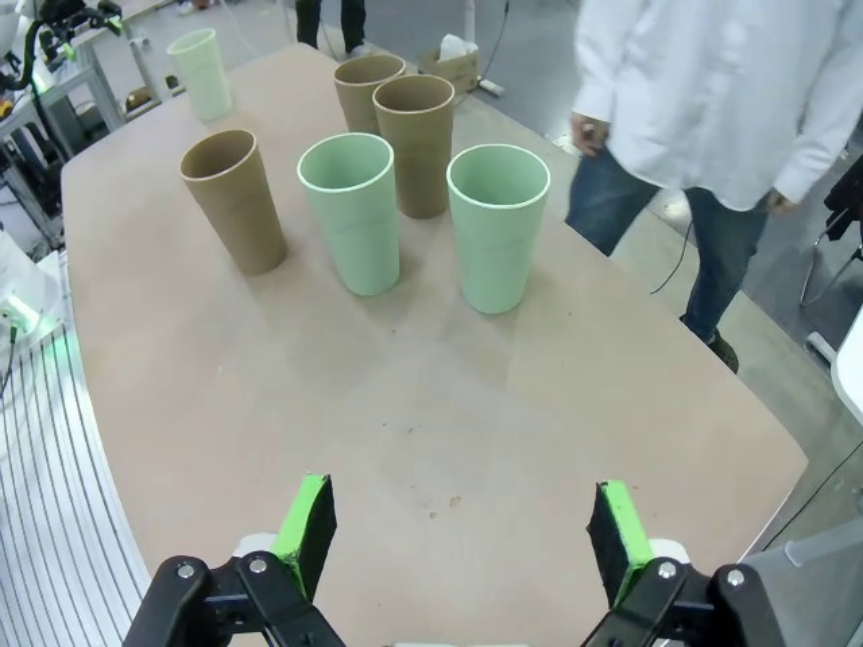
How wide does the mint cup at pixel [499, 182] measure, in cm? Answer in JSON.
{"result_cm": 7.4}
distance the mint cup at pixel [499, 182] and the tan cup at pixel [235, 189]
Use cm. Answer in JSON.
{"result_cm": 25.9}
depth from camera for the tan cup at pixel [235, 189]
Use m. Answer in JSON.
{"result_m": 0.438}
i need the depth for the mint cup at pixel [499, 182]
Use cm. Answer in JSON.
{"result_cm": 43.9}
